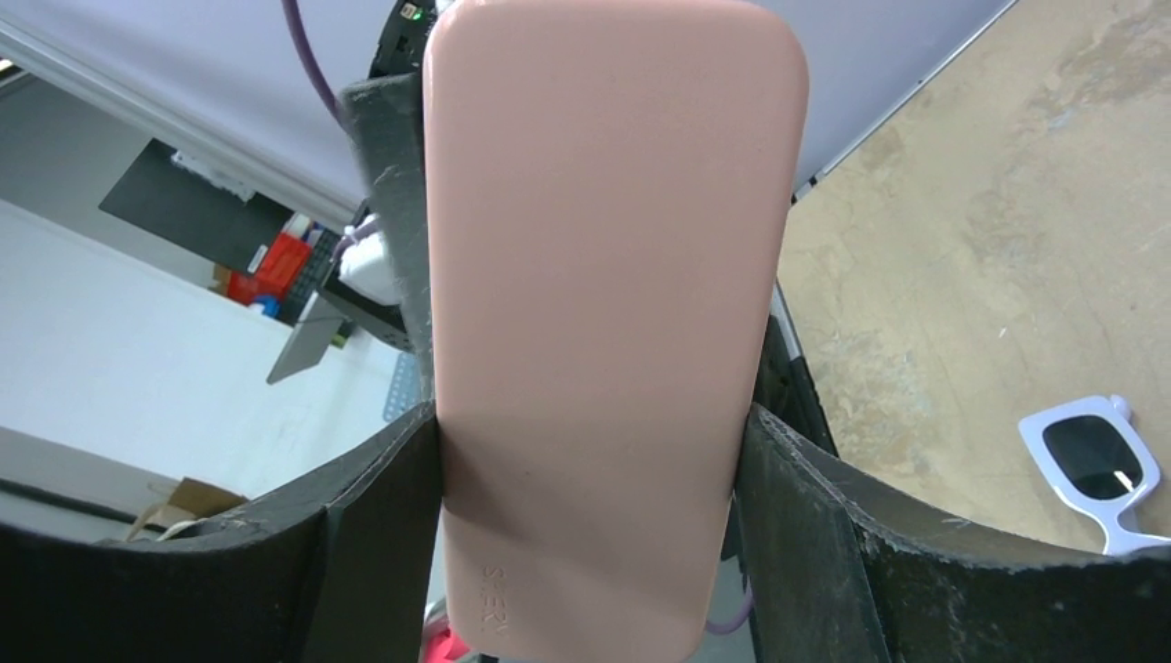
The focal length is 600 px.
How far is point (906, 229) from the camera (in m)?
0.513
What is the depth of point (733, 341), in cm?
12.5
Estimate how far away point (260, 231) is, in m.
1.004
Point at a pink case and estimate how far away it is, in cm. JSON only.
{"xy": [616, 107], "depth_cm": 10.9}
